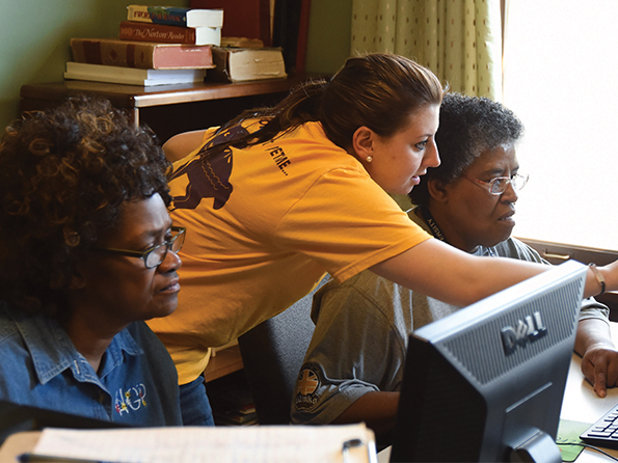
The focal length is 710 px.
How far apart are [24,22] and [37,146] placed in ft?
4.03

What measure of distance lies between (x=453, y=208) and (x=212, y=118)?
1099mm

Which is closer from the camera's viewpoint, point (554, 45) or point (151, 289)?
point (151, 289)

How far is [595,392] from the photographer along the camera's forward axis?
137 cm

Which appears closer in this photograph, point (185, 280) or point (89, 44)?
point (185, 280)

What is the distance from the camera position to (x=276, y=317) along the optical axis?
1378 millimetres

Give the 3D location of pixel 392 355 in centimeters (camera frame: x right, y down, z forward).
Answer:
(16, 24, 135)

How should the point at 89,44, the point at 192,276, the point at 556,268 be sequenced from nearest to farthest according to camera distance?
the point at 556,268
the point at 192,276
the point at 89,44

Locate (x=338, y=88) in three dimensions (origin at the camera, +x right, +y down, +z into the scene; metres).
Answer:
(0.06, -0.27, 1.36)

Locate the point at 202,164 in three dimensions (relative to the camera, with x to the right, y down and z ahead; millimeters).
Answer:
(-196, -123, 1312)

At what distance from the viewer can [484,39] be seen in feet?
7.20

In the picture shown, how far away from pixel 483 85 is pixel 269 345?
125 centimetres

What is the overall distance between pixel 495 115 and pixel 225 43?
102cm

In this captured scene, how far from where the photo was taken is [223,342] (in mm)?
1388

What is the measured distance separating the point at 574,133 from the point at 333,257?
146 cm

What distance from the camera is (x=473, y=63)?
2.22m

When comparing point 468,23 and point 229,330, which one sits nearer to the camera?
point 229,330

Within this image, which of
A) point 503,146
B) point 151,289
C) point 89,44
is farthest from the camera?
point 89,44

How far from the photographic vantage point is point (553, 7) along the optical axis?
7.37 ft

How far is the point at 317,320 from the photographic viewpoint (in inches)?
55.8

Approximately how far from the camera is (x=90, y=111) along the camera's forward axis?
3.52 feet

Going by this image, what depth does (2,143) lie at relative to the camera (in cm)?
99

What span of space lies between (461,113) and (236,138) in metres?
0.56
